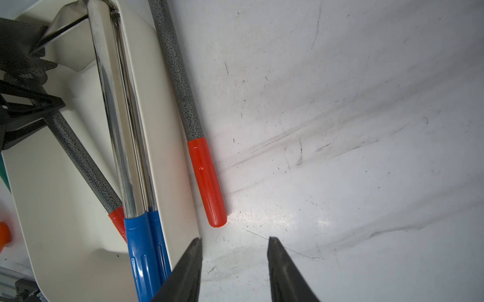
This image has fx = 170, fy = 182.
The gripper's remaining advance to be level with the blue grip @ x=143, y=262 is 58 mm.
Lining the jaws up with the blue grip @ x=143, y=262 requires a translation of 108 mm to the left and 108 mm down.
